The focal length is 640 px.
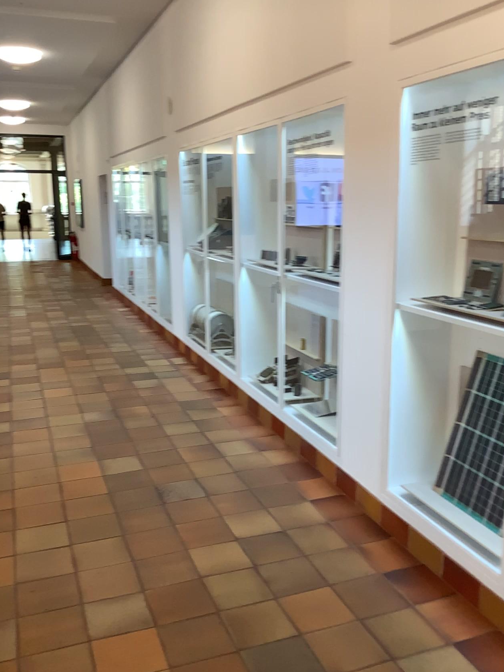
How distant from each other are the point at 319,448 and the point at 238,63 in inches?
107

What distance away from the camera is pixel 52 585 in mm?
2749

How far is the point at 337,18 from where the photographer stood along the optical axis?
10.5 feet

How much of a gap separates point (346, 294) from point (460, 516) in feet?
4.03

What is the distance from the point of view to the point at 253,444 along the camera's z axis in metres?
4.31

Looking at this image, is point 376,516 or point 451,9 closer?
point 451,9

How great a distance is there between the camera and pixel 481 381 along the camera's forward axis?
2935 millimetres

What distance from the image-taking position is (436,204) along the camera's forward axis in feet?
10.3

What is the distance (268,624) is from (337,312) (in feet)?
5.35

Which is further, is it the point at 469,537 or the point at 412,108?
the point at 412,108

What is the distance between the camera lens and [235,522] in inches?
129

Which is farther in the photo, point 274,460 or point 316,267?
point 316,267

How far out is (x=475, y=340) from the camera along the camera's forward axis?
2941 millimetres

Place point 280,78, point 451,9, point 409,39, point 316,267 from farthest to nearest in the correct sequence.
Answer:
point 316,267, point 280,78, point 409,39, point 451,9

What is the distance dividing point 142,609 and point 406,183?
222 centimetres

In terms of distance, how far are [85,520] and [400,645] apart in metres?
1.70

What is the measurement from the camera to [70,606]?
2605mm

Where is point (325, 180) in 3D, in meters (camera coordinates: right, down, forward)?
(0.52, -1.10, 4.48)

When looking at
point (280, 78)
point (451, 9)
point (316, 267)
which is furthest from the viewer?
point (316, 267)

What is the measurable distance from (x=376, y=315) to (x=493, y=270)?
61 centimetres

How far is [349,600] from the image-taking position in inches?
104

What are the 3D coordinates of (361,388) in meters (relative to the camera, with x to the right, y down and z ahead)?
(0.58, 0.27, 3.35)

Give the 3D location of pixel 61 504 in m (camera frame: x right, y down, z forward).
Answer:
(-1.03, 0.91, 3.46)
